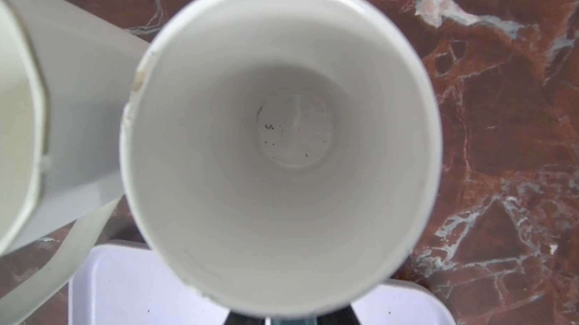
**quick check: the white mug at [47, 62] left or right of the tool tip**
Going by the photo, left.

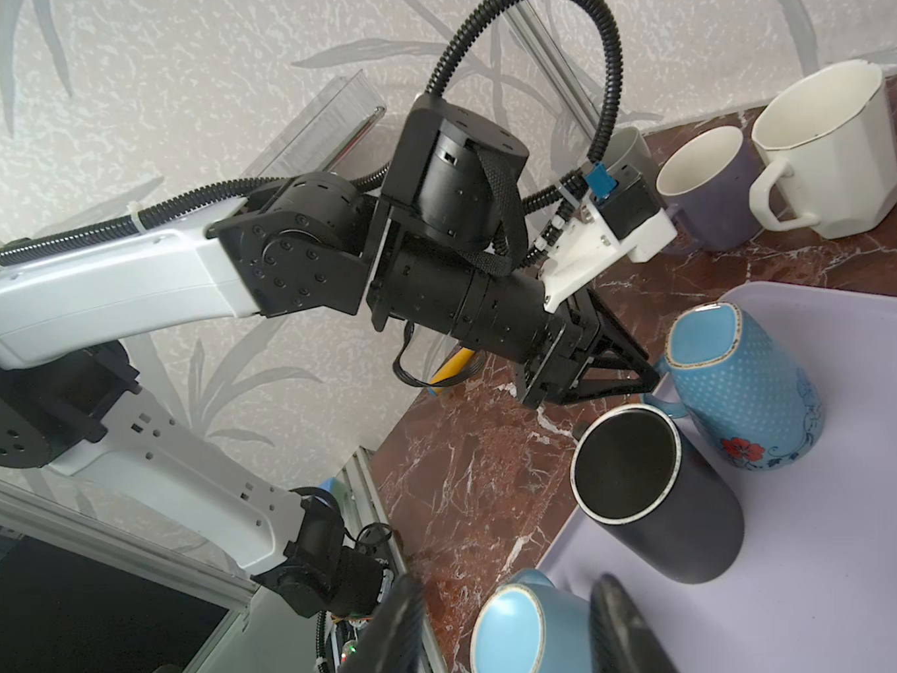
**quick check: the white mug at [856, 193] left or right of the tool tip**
Going by the photo, right.

